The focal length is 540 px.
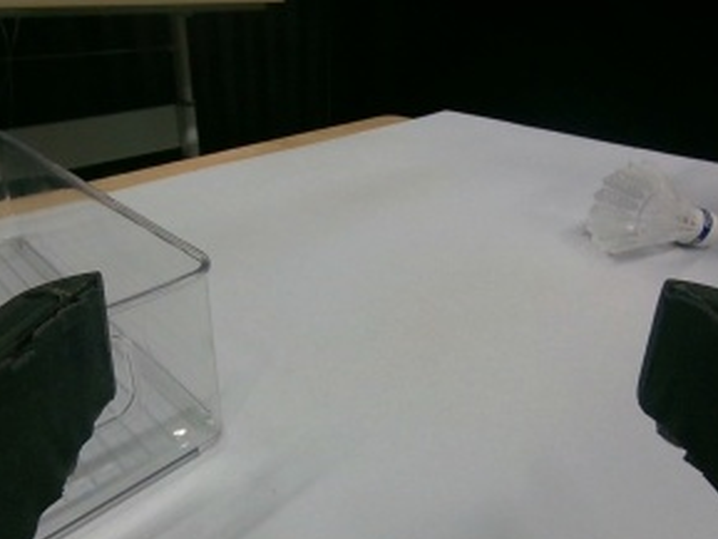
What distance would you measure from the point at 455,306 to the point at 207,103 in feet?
6.364

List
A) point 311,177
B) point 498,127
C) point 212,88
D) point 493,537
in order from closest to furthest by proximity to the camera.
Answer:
point 493,537 < point 311,177 < point 498,127 < point 212,88

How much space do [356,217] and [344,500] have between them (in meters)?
0.259

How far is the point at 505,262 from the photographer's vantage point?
0.360 metres

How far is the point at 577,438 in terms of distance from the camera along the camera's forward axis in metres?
0.223

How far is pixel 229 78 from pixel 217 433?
6.643 feet

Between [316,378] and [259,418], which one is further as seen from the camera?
[316,378]

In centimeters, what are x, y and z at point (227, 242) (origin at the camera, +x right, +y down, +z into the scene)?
(-9.2, -1.9, 37.2)

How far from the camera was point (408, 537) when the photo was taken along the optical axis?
0.179 meters

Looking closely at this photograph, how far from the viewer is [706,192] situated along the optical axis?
495 millimetres

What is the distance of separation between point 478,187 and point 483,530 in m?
0.351

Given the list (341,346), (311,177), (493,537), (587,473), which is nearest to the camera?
(493,537)

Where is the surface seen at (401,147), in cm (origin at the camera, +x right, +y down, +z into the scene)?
(4.5, -13.2, 59.1)

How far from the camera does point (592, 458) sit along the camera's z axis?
0.215 m

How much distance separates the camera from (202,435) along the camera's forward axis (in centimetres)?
20.4

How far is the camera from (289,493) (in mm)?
192

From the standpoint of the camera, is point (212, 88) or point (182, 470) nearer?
point (182, 470)

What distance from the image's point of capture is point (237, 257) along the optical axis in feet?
1.156

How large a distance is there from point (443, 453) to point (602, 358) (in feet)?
0.357

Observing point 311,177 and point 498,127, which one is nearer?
point 311,177

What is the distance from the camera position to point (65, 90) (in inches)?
70.70

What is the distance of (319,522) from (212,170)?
0.388 metres

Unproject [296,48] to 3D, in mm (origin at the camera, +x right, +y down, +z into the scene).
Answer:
(-245, -862, 2098)
